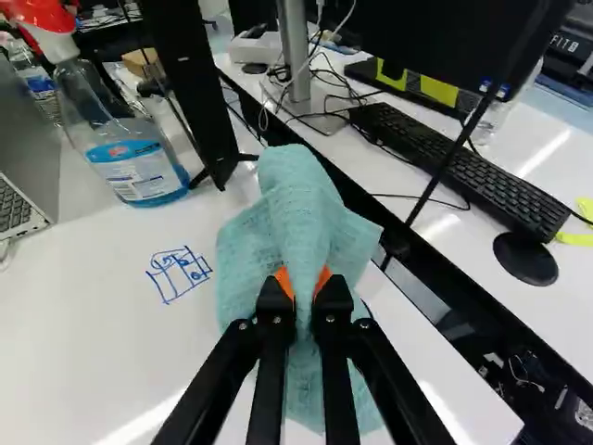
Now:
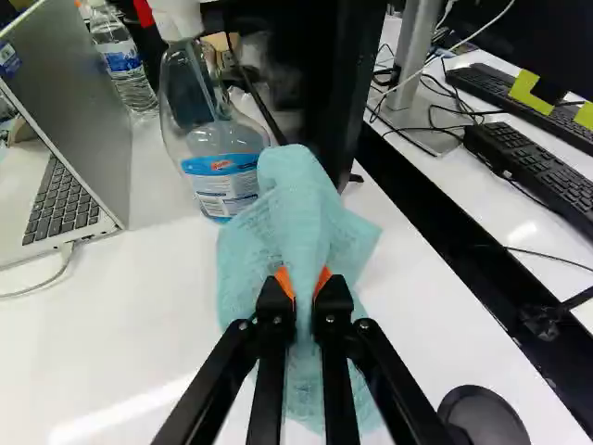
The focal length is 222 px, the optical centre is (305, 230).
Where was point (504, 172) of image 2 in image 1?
[377, 141]
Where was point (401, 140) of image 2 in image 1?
[300, 125]
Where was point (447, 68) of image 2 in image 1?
[345, 62]
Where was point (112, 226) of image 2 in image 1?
[42, 221]
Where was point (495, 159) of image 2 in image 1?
[372, 132]
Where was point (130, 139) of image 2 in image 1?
[58, 149]
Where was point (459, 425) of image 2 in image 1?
hidden
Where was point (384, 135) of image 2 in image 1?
[286, 122]
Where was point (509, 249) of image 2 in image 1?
[374, 195]
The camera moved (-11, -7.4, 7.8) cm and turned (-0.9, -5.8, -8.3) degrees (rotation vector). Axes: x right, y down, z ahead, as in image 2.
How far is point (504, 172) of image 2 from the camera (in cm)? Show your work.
Match in image 1: (377, 141)
Lens distortion: small
Without the rotation = (377, 141) rotated by (0.9, 5.8, 8.3) degrees = (416, 147)
Disparity in x = 416 - 504 = -88 px
Pixels from centre = 416 - 305 = 111 px
Depth = (focal length * move right - pixels from centre * move ahead) / disparity = (222 * (-11) - 111 * 7.8) / (-88) = (-2442 - 865.8) / (-88) = -3307.8 / (-88) = 37.6 cm
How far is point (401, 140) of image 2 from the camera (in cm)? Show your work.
Match in image 1: (300, 125)
Lens distortion: small
Without the rotation = (300, 125) rotated by (0.9, 5.8, 8.3) degrees = (338, 122)
Disparity in x = 338 - 401 = -63 px
Pixels from centre = 338 - 305 = 33 px
Depth = (focal length * move right - pixels from centre * move ahead) / disparity = (222 * (-11) - 33 * 7.8) / (-63) = (-2442 - 257.4) / (-63) = -2699.4 / (-63) = 42.8 cm
